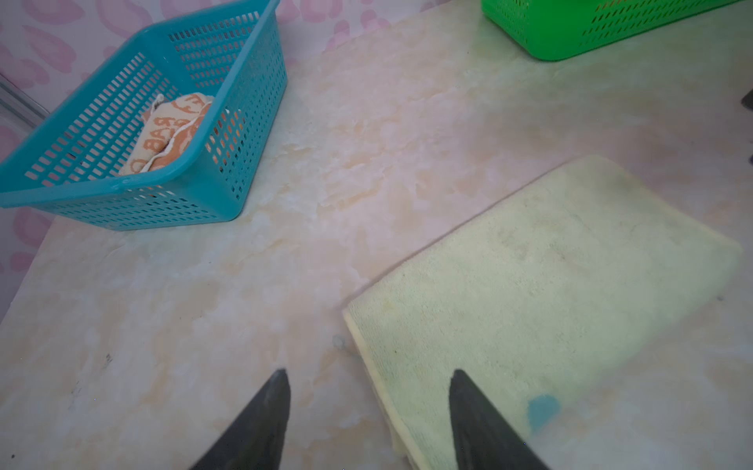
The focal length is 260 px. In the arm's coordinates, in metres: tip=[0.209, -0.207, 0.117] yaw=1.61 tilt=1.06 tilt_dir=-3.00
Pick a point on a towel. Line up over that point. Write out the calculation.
Towel: at (532, 300)
Going straight down, the gripper lands at: (397, 403)
Error right in the picture ≈ 0.108 m
Error up in the picture ≈ 0.061 m
Picture right, in the arm's axes = (cos(yaw), sin(yaw)) = (cos(1.61), sin(1.61)) = (-0.039, 0.999)
Picture up, in the arm's axes = (-sin(yaw), cos(yaw)) = (-0.999, -0.039)
Move = error right × picture right + error up × picture up = 0.108 × (-0.039, 0.999) + 0.061 × (-0.999, -0.039) = (-0.065, 0.106) m
Goal = tip + move = (0.209, -0.207) + (-0.065, 0.106) = (0.144, -0.101) m
Distance to move = √((-0.065)² + 0.106²) = 0.124 m
Lined up before the move (within 0.02 m)? 0.124 ≥ 0.02, so no
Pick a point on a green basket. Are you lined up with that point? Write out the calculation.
Green basket: at (558, 28)
Going straight down, the gripper lands at: (397, 403)
Error right in the picture ≈ 0.213 m
Error up in the picture ≈ 0.333 m
Picture right, in the arm's axes = (cos(yaw), sin(yaw)) = (cos(1.61), sin(1.61)) = (-0.039, 0.999)
Picture up, in the arm's axes = (-sin(yaw), cos(yaw)) = (-0.999, -0.039)
Move = error right × picture right + error up × picture up = 0.213 × (-0.039, 0.999) + 0.333 × (-0.999, -0.039) = (-0.341, 0.200) m
Goal = tip + move = (0.209, -0.207) + (-0.341, 0.200) = (-0.132, -0.007) m
Distance to move = √((-0.341)² + 0.200²) = 0.395 m
Lined up (within 0.02 m)? 0.395 ≥ 0.02, so no
